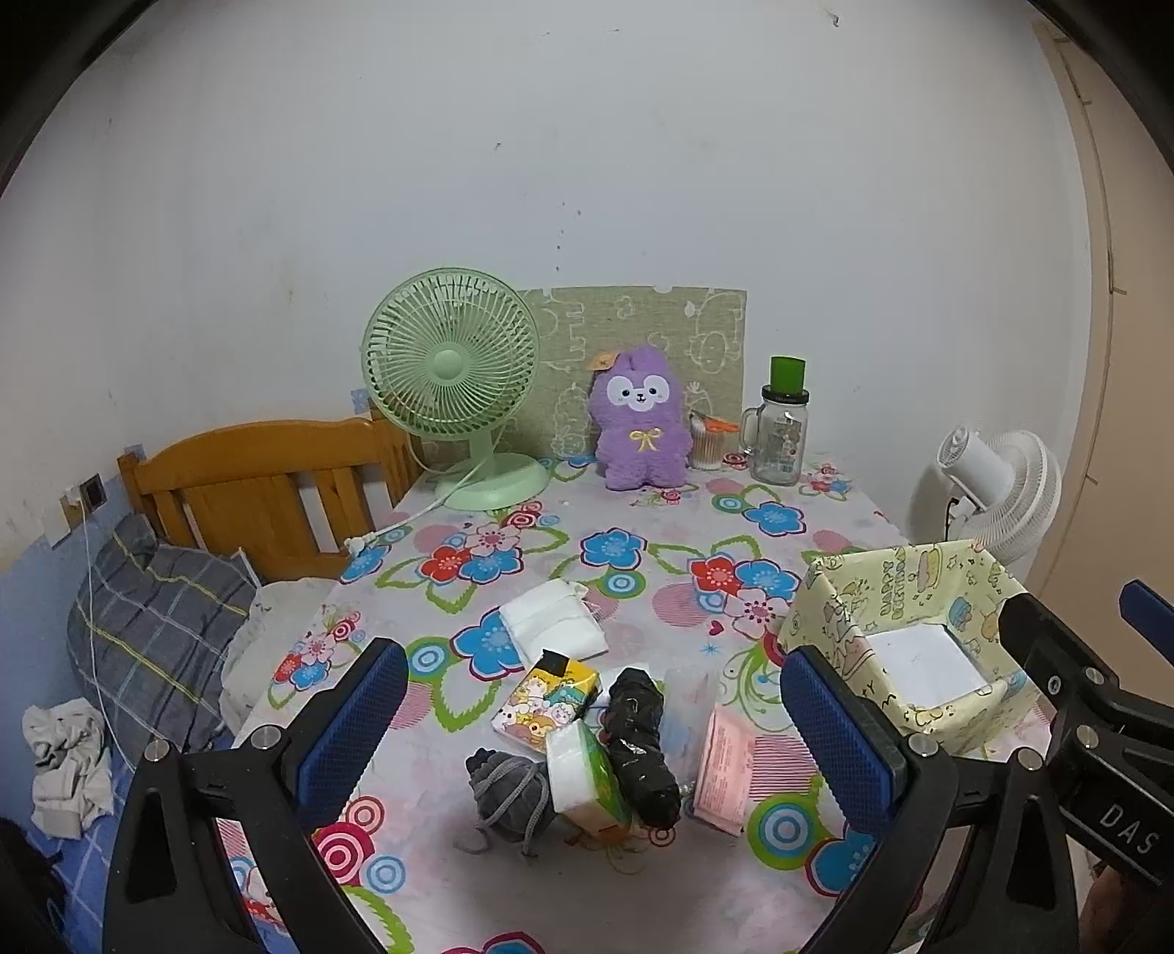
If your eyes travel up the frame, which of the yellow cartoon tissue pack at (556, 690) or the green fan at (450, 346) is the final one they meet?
the green fan
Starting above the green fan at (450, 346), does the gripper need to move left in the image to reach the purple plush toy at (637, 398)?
no
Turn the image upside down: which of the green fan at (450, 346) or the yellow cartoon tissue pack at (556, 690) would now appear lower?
the green fan
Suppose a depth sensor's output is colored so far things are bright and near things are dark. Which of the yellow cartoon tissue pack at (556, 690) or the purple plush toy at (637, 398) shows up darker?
the yellow cartoon tissue pack
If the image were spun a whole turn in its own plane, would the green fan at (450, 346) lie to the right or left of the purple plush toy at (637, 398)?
left
